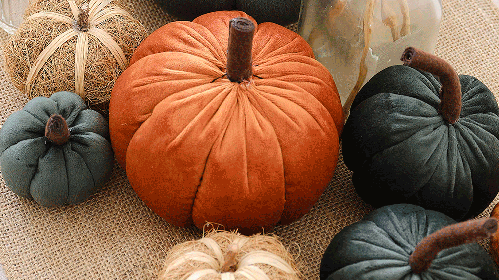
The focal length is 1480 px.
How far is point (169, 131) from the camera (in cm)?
86.2
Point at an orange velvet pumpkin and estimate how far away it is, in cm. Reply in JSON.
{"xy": [225, 123], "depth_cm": 85.4}
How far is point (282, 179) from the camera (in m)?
0.857
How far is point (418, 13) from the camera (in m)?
0.899
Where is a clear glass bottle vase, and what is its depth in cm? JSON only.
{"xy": [368, 10], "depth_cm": 89.3}
